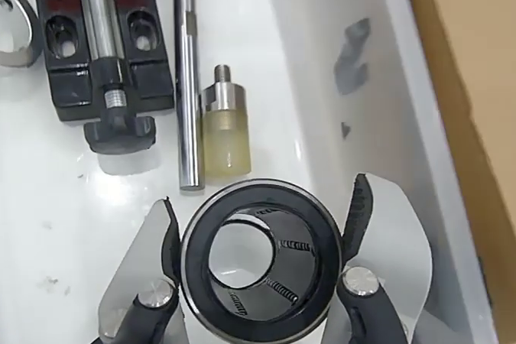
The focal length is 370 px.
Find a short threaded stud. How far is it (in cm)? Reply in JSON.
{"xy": [225, 126], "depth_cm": 19.6}
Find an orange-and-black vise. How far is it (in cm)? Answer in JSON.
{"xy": [89, 10], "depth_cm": 18.0}
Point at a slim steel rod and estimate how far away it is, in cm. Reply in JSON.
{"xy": [187, 56], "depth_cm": 21.1}
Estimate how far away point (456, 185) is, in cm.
13.3
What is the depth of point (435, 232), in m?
0.134
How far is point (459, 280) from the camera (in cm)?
12.8
